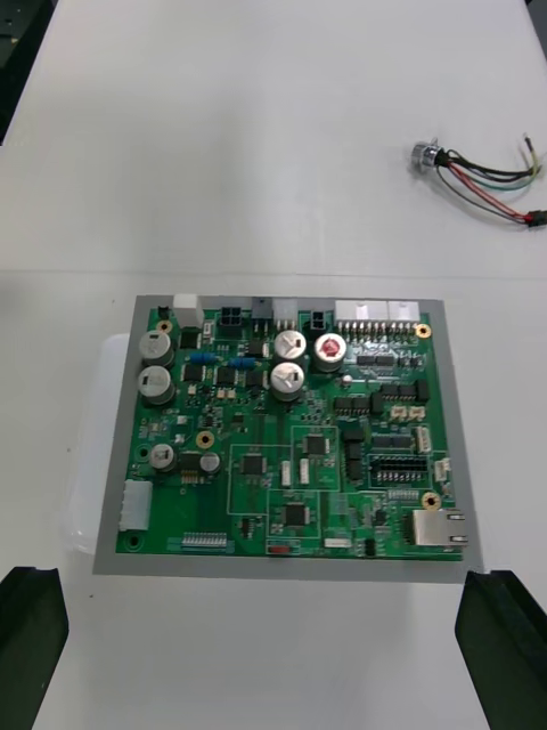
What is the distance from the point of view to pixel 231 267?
46.2 cm

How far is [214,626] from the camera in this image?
0.33 m

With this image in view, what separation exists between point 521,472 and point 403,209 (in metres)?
0.30

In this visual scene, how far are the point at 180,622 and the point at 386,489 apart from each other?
204 millimetres

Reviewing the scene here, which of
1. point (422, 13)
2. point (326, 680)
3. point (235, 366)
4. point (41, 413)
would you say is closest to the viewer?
point (235, 366)

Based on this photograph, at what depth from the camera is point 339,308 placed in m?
0.27

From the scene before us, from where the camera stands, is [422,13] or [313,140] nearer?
[313,140]

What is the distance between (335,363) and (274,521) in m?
0.09

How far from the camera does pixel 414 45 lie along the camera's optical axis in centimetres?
64.0

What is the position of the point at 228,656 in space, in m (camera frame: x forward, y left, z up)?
(0.322, 0.028, -0.211)

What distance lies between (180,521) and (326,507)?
0.07m

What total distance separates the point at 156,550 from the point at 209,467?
48 mm

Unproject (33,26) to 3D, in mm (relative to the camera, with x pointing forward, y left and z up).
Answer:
(1616, 851, 1237)

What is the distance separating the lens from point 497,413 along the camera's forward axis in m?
0.39

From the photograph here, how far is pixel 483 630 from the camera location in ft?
0.29

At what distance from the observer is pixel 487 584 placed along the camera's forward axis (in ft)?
0.30

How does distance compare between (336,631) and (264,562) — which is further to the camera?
(336,631)

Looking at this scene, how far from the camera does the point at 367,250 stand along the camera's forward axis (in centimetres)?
47.3

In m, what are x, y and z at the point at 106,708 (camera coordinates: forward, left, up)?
(0.309, 0.112, -0.239)

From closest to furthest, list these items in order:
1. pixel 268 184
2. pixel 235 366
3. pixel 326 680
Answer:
pixel 235 366, pixel 326 680, pixel 268 184

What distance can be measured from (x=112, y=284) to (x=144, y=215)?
0.10 m

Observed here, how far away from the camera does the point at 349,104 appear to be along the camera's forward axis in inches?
22.91

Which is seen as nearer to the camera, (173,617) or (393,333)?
(393,333)
